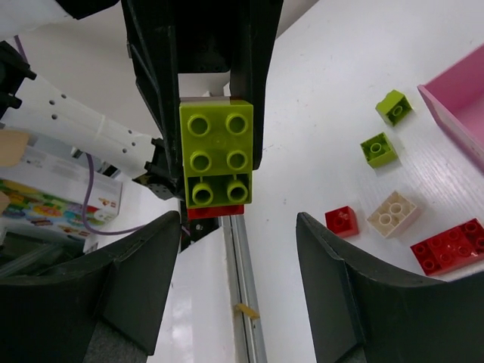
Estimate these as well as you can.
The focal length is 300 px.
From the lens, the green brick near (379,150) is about 36.0 centimetres away.
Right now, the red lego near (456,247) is 23.7 centimetres from the gripper tips.
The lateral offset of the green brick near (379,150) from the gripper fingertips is 16.3 centimetres right.
